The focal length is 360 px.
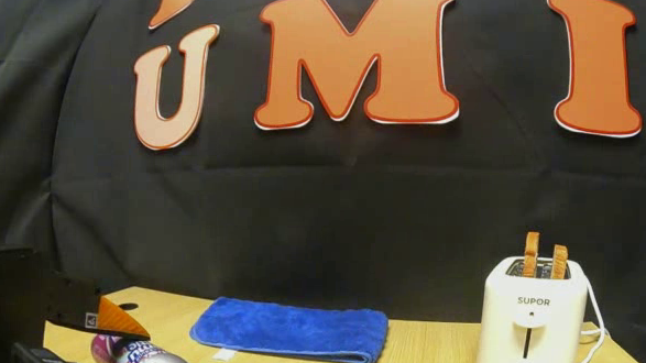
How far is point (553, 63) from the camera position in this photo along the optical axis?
447 mm

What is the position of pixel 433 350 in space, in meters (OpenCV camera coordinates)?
(0.161, 0.290, 0.458)

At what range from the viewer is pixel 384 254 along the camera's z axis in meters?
0.584

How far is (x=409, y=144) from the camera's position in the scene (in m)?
0.554

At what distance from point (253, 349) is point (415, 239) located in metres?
0.336

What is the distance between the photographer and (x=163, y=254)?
0.788 metres

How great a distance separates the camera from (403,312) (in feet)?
1.902

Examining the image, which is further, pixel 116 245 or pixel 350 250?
pixel 116 245

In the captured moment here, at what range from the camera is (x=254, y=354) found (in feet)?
1.585

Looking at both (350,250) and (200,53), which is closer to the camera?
(350,250)

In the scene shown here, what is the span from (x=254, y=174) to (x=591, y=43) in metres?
0.655

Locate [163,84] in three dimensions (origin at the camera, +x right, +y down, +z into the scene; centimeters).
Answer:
(-39.6, -28.1, 77.0)

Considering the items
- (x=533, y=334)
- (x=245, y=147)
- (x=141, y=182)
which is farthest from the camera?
(x=141, y=182)

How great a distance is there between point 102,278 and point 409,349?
0.966 m

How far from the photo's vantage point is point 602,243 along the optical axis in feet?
1.410

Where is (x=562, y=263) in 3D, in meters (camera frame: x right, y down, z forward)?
(0.281, 0.101, 0.333)

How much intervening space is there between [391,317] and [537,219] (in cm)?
33.1

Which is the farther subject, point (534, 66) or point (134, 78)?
point (134, 78)

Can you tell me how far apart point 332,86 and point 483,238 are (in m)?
0.387

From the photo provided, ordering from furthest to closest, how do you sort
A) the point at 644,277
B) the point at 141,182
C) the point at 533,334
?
the point at 141,182 → the point at 644,277 → the point at 533,334

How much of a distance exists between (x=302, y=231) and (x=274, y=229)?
0.058 m

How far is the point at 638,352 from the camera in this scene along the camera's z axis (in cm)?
36.8

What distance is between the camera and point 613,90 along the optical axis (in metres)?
0.402
